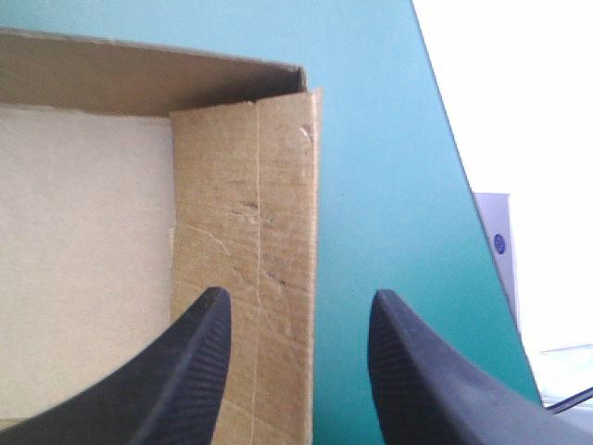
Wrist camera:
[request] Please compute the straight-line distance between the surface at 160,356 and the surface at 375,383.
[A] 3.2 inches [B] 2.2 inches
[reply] [B]
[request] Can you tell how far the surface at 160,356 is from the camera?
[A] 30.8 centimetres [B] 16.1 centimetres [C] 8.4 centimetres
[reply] [C]
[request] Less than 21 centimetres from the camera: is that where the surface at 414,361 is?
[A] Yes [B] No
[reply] [A]
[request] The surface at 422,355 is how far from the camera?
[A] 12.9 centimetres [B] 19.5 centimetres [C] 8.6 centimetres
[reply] [C]
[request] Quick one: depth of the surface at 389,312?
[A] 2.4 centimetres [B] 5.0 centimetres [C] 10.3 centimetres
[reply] [C]
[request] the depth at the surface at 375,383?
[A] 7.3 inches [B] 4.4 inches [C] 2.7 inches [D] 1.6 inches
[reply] [B]
